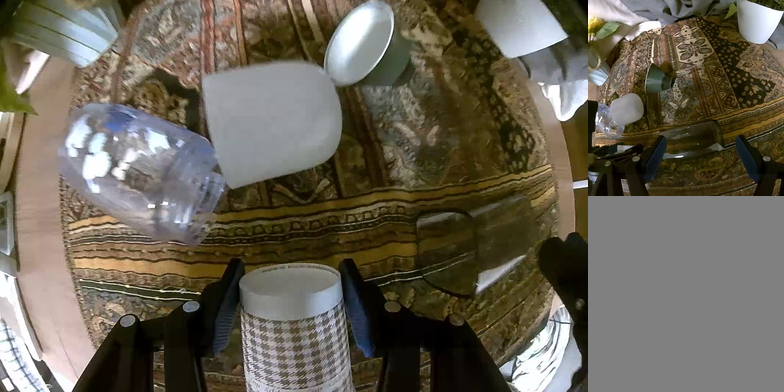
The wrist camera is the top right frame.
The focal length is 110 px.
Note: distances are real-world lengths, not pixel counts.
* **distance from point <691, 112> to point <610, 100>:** 28.8 cm
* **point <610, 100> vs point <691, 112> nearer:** point <691, 112>
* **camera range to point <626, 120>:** 21.2 cm
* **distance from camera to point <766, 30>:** 20.2 cm
